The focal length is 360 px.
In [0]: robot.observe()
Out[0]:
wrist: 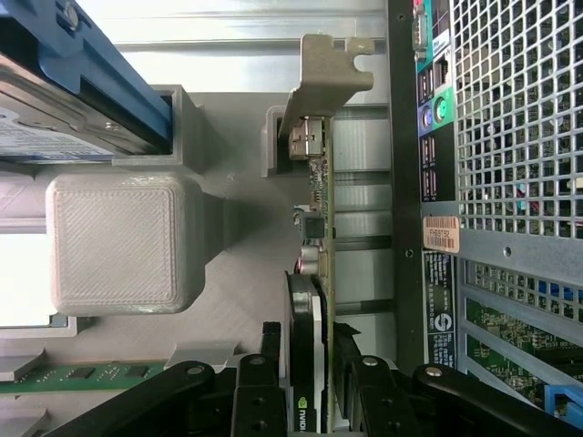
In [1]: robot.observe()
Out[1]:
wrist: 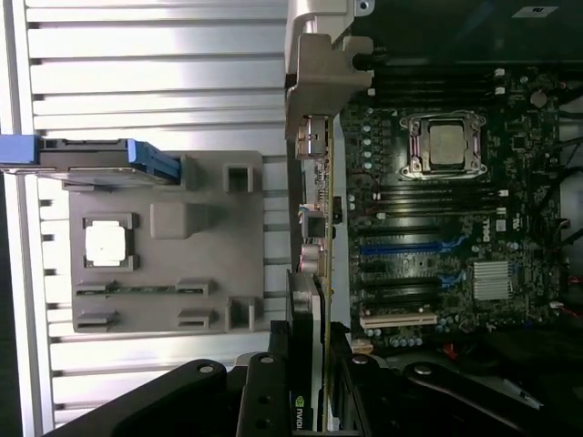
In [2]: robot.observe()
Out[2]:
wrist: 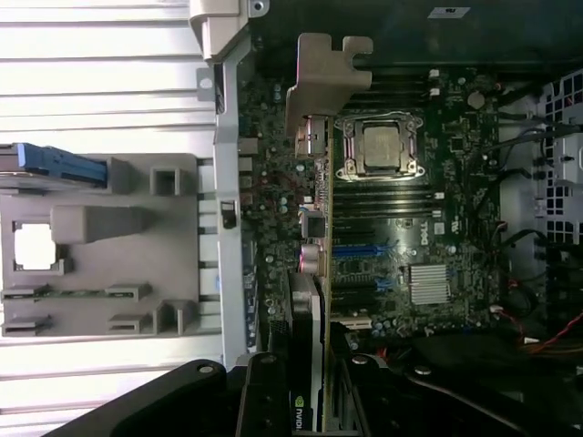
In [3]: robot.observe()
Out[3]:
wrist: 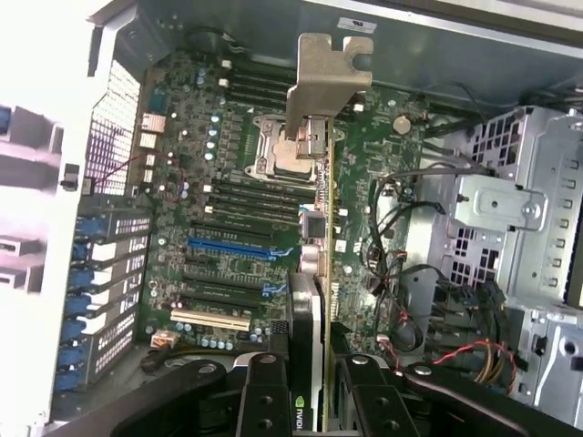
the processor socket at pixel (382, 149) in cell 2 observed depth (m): 0.399
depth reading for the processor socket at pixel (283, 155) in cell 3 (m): 0.392
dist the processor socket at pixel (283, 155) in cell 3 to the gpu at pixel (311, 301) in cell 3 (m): 0.280
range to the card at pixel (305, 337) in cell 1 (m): 0.133
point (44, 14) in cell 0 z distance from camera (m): 0.072
